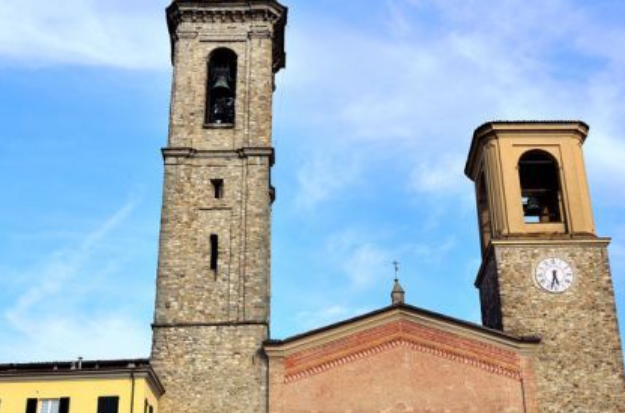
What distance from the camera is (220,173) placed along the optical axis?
97.3ft

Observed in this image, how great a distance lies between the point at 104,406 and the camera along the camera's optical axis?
23.9m

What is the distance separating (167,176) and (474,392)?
12.9 meters

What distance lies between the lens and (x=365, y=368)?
26.1 meters

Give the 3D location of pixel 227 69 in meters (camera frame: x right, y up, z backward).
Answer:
(-3.32, 5.33, -32.68)

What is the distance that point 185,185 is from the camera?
96.4 ft

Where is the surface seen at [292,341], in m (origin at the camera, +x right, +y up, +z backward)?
(-0.65, -4.32, -26.25)

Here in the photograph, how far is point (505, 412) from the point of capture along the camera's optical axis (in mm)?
25352

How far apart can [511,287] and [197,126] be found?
41.4 ft

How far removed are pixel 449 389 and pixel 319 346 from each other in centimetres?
434

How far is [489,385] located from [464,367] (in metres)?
0.92

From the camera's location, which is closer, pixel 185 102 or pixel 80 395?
pixel 80 395

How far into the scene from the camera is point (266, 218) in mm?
28846

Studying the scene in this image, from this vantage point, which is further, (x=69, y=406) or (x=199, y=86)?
(x=199, y=86)

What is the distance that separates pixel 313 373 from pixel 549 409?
7452 mm

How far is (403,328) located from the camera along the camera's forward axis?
2662 centimetres

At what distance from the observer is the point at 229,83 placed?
106 ft

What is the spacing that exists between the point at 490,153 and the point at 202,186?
34.1 feet

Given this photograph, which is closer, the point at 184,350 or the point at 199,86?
the point at 184,350

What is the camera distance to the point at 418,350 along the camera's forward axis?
86.6 feet

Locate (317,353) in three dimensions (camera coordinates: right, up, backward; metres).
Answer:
(0.17, -4.71, -26.26)
